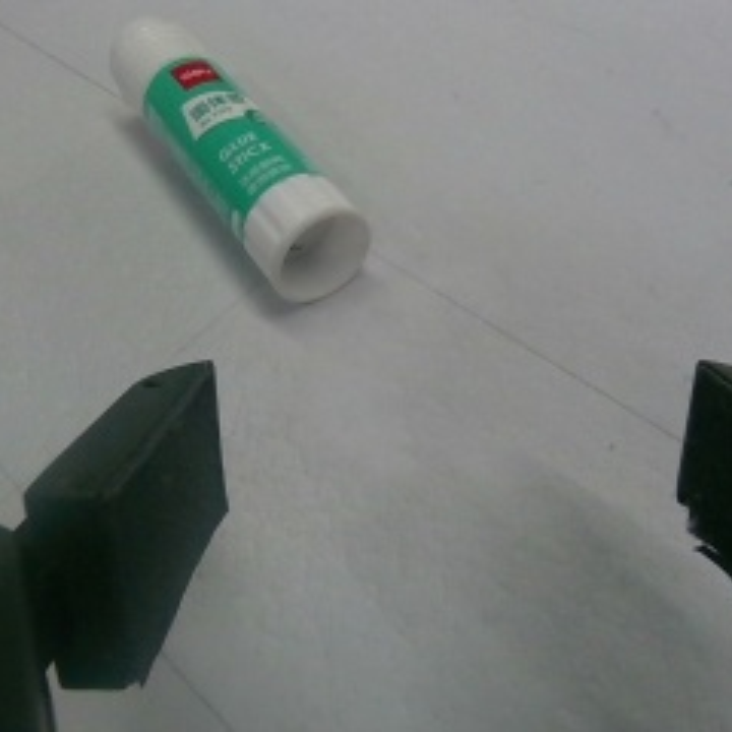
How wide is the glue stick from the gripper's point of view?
2.2 centimetres
